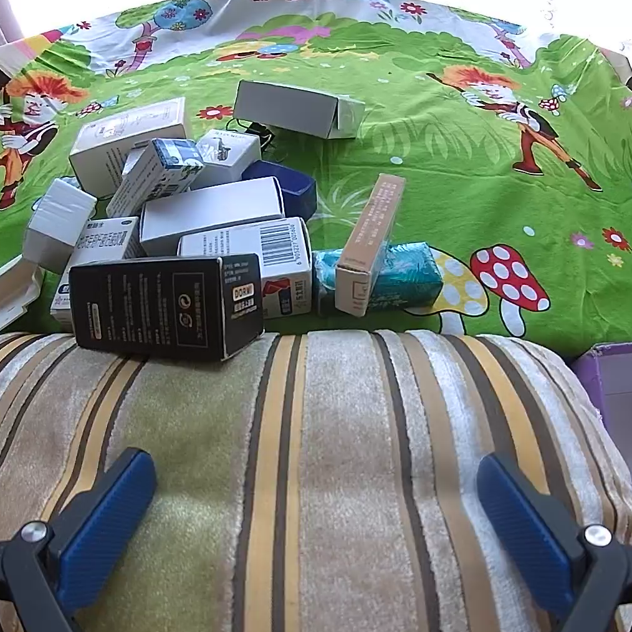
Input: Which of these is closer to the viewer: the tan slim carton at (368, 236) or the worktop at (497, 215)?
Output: The tan slim carton
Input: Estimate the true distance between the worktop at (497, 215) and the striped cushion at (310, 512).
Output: 10 inches
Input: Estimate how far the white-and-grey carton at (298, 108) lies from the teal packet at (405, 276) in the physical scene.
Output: 6 inches
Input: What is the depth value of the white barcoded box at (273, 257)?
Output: 7 inches
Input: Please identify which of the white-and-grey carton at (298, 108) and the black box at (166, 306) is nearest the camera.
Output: The black box
